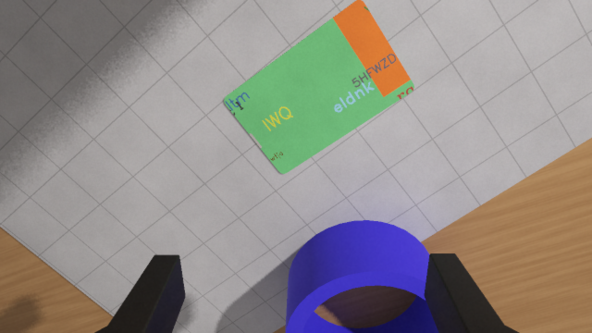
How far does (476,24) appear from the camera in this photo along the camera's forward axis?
203mm

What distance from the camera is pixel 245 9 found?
20.2cm

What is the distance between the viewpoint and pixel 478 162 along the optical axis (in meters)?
0.23

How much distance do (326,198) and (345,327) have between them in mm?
99

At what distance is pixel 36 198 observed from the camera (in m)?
0.24

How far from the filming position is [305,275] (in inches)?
8.93

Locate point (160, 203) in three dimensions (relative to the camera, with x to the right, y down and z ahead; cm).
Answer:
(-8.0, 2.2, 24.5)

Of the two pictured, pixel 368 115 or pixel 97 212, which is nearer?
pixel 368 115

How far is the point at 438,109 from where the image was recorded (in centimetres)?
22.0

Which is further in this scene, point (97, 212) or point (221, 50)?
point (97, 212)

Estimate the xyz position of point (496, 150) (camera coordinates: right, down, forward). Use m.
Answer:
(0.110, -0.009, 0.229)

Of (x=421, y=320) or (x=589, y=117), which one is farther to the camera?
(x=421, y=320)

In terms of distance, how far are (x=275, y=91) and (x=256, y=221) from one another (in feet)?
0.26

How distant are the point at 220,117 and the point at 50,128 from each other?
94mm

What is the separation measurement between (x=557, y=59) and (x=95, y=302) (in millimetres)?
308

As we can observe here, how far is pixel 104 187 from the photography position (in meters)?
0.24

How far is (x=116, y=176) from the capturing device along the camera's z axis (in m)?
0.24
